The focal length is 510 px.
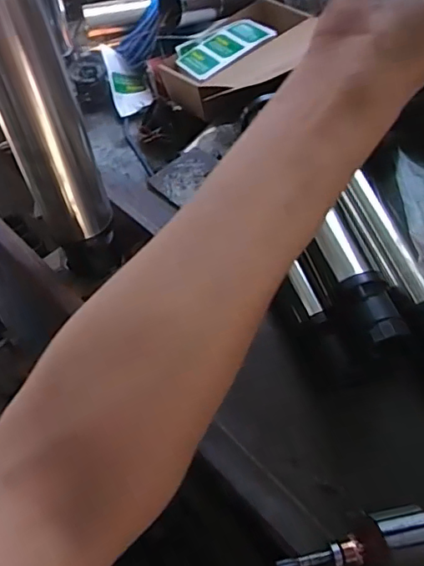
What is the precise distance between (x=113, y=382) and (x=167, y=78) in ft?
2.94

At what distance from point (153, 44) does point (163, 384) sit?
3.245ft

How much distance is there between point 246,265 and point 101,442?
10.1 centimetres

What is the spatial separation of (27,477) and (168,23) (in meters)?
1.03

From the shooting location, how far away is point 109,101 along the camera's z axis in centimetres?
105.1

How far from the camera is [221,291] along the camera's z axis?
230 millimetres

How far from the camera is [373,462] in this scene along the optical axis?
0.58 meters

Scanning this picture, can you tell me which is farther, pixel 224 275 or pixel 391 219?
pixel 391 219

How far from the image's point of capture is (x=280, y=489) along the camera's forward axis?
1.800ft

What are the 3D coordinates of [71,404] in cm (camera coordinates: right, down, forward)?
(-6.3, 5.4, 22.3)

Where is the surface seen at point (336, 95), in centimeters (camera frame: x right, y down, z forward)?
(5.9, -8.9, 24.5)

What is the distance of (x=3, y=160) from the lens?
175.4cm

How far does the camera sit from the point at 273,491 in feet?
1.80

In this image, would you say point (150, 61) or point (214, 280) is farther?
point (150, 61)

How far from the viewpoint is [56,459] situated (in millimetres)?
214

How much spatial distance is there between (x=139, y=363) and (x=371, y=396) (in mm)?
493

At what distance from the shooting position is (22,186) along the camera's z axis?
1.71m

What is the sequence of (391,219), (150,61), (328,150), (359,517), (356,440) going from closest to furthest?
(328,150), (359,517), (356,440), (391,219), (150,61)

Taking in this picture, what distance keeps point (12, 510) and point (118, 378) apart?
0.222ft

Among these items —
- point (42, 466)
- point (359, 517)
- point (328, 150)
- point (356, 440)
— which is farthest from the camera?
point (356, 440)

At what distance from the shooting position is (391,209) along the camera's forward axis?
696 millimetres

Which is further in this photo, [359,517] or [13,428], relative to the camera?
[359,517]
